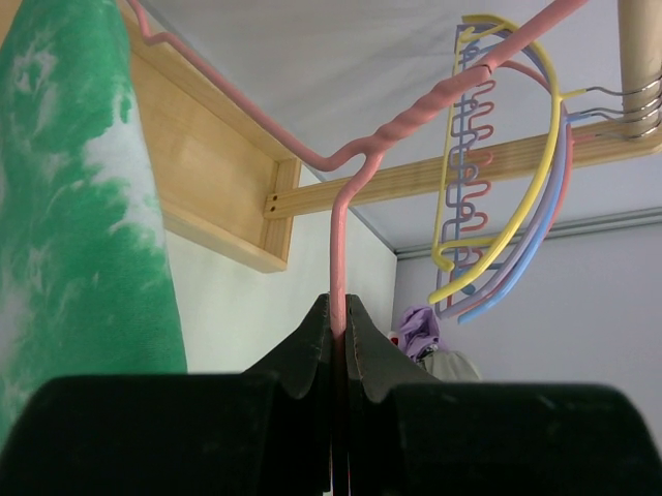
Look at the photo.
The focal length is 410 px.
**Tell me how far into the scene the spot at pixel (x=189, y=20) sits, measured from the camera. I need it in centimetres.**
63.4 centimetres.

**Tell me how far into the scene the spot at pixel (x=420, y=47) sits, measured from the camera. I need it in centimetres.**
62.5 centimetres.

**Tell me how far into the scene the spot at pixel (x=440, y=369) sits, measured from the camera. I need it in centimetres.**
77.1 centimetres.

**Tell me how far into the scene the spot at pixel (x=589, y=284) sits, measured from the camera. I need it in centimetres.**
92.4 centimetres.

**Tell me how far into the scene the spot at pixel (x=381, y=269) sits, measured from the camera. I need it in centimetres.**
109.7 centimetres.

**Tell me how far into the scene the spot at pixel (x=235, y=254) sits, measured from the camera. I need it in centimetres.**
64.0 centimetres.

